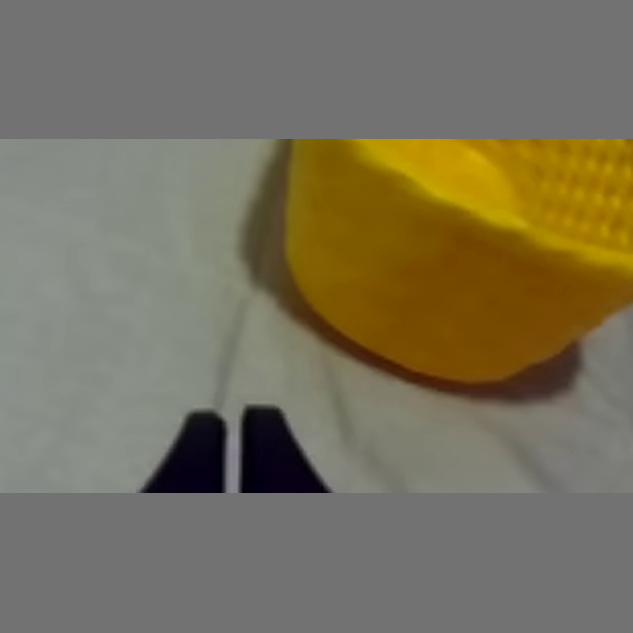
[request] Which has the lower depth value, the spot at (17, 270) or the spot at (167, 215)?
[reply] the spot at (17, 270)
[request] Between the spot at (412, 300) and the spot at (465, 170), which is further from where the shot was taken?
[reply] the spot at (465, 170)
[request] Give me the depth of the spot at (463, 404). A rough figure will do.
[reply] approx. 35 cm
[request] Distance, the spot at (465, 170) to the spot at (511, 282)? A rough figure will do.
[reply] approx. 19 cm
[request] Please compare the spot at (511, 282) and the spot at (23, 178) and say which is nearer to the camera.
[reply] the spot at (511, 282)
